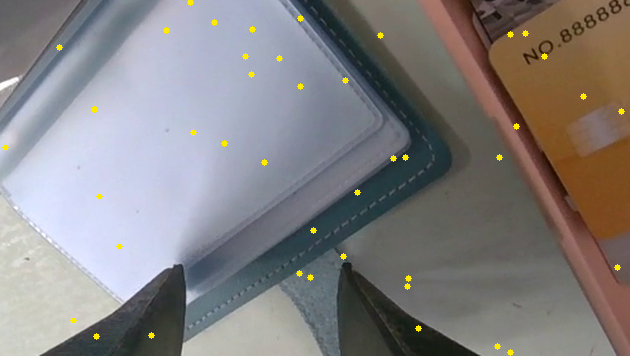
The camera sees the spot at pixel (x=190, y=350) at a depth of 177mm.
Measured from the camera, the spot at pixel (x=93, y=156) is 138mm away.
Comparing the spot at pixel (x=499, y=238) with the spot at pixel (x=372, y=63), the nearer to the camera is the spot at pixel (x=372, y=63).
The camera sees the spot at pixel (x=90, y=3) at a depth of 119mm.
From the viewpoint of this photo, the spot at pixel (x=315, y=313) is 163mm away.
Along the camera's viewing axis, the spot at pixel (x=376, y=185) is 134mm out.
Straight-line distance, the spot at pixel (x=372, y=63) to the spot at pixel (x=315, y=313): 78mm.
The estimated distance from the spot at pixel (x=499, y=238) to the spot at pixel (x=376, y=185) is 37mm.
